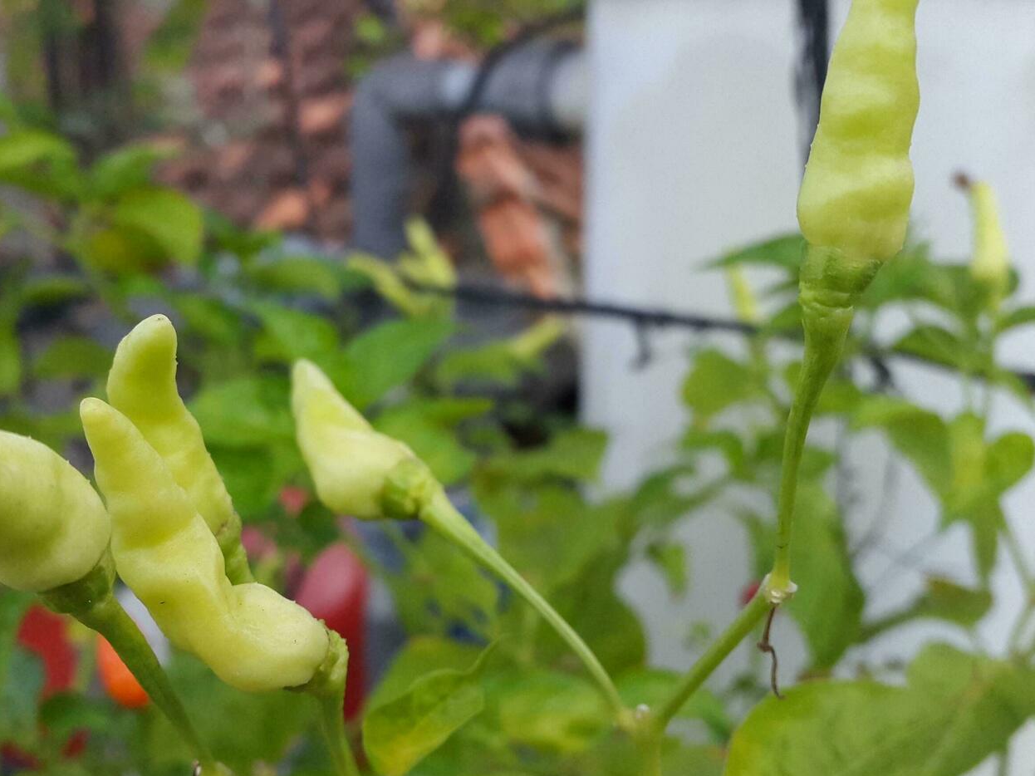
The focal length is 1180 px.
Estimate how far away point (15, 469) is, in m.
0.110
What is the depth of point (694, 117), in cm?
39.8
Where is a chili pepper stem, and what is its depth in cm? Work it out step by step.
Pixel: (795, 443)
Opposite edges: (772, 601), (847, 310)
Span in the image = √((847 - 772)² + (601 - 310)²) = 301 px
True span ≈ 3.3 cm
Distance = focal length × true span / span in the image = 1180 × 3.3 / 301 = 12.9 cm
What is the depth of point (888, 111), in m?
0.120
